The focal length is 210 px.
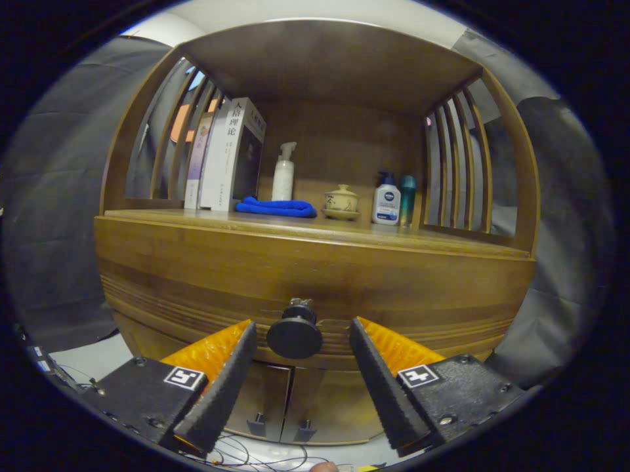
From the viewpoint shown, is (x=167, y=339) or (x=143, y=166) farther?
(x=143, y=166)

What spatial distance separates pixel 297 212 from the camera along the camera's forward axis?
1.161 feet

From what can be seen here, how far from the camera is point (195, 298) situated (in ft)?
0.524

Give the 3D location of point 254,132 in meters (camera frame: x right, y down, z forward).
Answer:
(-0.128, -0.259, 0.393)

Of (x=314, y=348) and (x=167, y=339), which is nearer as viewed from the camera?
(x=314, y=348)

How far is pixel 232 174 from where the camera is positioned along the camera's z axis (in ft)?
1.107

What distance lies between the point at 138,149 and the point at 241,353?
1.183 meters

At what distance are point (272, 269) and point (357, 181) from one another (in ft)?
1.331

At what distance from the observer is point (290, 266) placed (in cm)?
15.6

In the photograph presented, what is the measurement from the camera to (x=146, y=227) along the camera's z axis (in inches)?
6.11

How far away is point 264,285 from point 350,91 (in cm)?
52.0

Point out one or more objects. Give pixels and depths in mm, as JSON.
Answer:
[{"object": "round dark knob", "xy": [294, 335], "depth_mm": 113}, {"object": "white pump bottle", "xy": [283, 173], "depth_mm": 445}, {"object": "countertop stand books", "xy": [226, 154], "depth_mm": 330}, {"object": "folded blue cloth", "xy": [276, 208], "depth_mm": 361}, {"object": "saucer", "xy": [340, 215], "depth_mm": 426}]

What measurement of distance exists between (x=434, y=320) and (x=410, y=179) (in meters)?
0.408

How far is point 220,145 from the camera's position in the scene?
12.91 inches

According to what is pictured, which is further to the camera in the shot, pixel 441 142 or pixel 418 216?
pixel 418 216

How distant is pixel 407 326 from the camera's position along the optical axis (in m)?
0.159

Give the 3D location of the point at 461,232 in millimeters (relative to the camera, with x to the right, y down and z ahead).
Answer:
(265, -9, 313)

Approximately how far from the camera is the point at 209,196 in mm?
347
